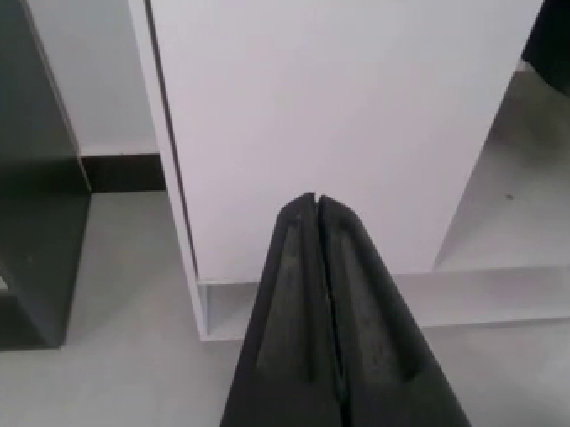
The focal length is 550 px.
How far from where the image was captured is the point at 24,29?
0.617m

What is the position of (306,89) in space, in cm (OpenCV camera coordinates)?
(1.6, -9.1, 41.3)

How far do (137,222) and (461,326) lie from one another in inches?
18.75

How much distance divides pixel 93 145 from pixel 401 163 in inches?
19.29

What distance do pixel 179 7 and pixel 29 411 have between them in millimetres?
522

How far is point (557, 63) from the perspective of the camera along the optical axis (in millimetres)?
494

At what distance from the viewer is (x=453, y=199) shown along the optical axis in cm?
52.2

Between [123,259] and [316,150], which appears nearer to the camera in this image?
[316,150]

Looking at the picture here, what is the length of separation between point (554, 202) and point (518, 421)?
275 mm

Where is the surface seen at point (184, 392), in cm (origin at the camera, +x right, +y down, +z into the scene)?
(-12.4, 21.9, 65.9)

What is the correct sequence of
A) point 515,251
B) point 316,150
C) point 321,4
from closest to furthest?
1. point 321,4
2. point 316,150
3. point 515,251

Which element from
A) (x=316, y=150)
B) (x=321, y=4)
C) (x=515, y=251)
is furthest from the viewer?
(x=515, y=251)

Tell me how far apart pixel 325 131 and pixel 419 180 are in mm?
110

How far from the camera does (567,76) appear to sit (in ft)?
1.585

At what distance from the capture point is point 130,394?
0.655 m

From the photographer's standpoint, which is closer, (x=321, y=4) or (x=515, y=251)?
(x=321, y=4)

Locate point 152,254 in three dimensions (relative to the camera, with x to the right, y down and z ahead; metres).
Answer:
(-0.186, 0.058, 0.763)

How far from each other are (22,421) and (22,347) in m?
0.087

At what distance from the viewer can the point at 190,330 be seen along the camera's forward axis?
2.324ft

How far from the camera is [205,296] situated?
24.69 inches

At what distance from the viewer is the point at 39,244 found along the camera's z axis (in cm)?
61.5

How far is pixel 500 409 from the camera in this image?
0.683 meters

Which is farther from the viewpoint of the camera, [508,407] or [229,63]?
[508,407]
